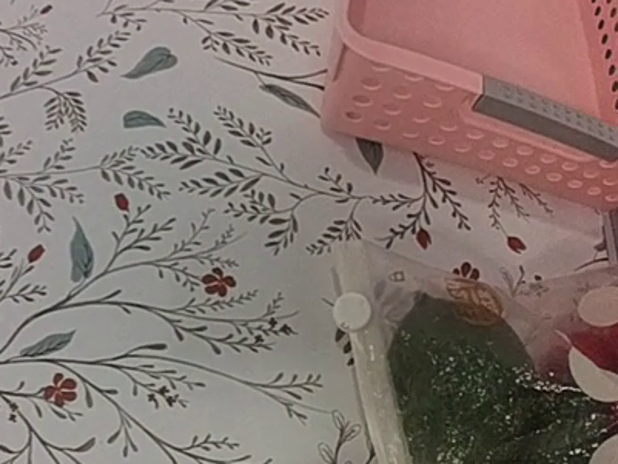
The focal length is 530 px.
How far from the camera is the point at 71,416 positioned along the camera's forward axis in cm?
21.4

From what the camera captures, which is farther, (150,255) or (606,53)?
(606,53)

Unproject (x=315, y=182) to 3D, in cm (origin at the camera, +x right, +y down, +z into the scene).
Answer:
(0.3, -2.6, 27.5)

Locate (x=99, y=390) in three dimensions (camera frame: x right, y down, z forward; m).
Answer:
(-0.096, 0.073, 0.221)

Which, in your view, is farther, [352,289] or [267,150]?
[267,150]

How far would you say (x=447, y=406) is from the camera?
19.6cm

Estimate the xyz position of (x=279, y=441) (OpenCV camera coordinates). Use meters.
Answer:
(-0.012, 0.095, 0.226)

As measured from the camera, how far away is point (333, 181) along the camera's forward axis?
277 mm

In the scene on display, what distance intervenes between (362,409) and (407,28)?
23.4cm

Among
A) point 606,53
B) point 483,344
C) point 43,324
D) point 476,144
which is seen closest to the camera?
point 483,344

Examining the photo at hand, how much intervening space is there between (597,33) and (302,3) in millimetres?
224

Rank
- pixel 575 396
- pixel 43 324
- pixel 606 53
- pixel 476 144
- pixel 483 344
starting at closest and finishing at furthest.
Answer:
pixel 575 396 → pixel 483 344 → pixel 43 324 → pixel 476 144 → pixel 606 53

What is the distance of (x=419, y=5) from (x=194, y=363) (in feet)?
0.881

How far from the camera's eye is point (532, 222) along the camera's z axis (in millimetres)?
288

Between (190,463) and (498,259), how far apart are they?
19.0 cm

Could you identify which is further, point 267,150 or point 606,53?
point 606,53

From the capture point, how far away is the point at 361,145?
0.943 ft

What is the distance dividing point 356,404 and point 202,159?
0.146 m

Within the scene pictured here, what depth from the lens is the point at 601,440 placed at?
16.6 cm

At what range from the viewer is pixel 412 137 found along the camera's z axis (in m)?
0.270

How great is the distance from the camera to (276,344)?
9.53 inches

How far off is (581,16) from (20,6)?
1.360 feet

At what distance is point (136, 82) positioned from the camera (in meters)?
0.282
